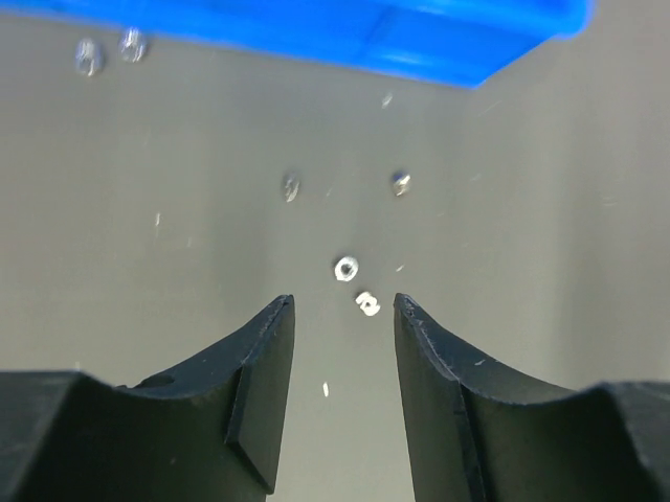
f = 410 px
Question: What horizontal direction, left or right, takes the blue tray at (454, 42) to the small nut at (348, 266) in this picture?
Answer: Left.

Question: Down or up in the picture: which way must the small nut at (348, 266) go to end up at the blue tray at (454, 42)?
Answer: Up.

